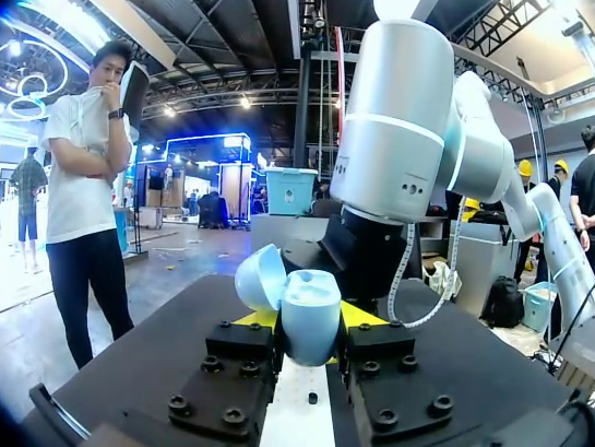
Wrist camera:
(1) How far away from the viewer does the case at pixel 310,315 sit in mm?
Solution: ~90 millimetres
(2) From the case at pixel 310,315, how far is the point at 202,286 in mm?
Solution: ~567 millimetres
(3) Which one is closer up, the point at 500,214 or the point at 266,107?
Solution: the point at 500,214
(4) Give the depth of the point at 202,286 relative to the camera. Measure in mm.
Solution: ~573 millimetres
(5) Can you tell if the point at 417,193 is more than 70 millimetres away from the camera?
Solution: yes
(6) What's the distance between the point at 266,107 and the point at 500,214 in mm?
Solution: ~6292 millimetres
